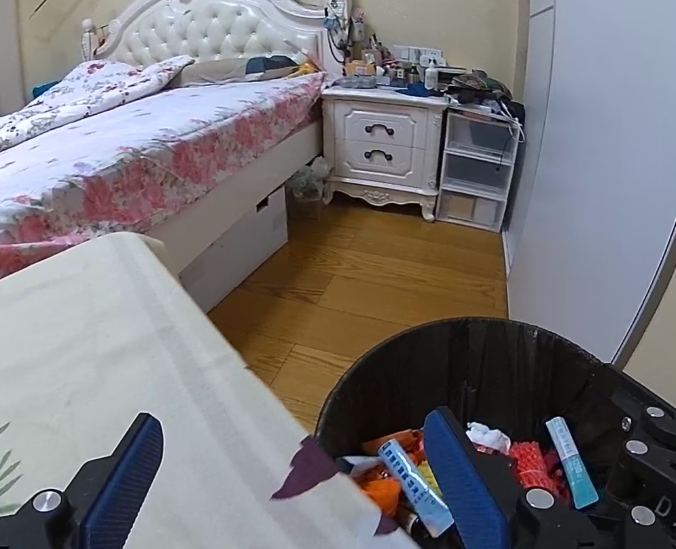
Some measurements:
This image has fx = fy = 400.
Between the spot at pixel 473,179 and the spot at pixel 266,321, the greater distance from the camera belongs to the spot at pixel 473,179.
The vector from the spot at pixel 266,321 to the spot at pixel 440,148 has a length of 1.06m.
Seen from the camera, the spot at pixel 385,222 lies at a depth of 1.76m.
